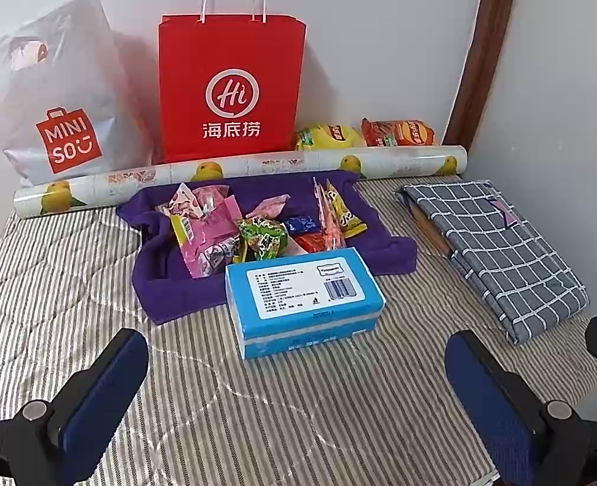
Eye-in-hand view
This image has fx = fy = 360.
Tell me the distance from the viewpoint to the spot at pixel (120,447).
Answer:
0.271 meters.
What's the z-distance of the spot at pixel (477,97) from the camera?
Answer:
0.766 meters.
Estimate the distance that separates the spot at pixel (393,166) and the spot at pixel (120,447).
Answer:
0.626 meters.
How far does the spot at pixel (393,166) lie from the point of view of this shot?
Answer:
0.666 meters.
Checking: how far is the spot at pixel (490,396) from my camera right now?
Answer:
0.082 meters.
